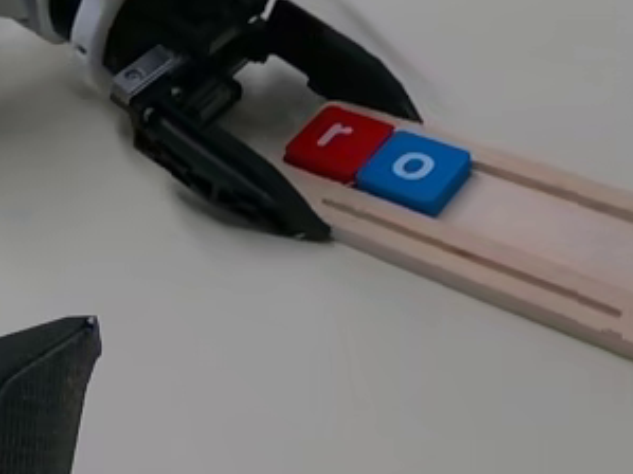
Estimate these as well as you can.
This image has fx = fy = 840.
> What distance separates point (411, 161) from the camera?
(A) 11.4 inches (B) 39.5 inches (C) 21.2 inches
A
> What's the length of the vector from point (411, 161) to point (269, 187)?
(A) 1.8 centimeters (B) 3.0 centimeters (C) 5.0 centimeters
C
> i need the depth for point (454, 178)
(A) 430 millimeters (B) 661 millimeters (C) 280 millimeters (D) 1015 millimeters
C
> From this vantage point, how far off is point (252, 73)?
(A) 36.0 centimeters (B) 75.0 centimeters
A
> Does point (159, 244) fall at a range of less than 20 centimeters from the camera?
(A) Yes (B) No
B
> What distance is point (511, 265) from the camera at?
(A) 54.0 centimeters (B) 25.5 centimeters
B
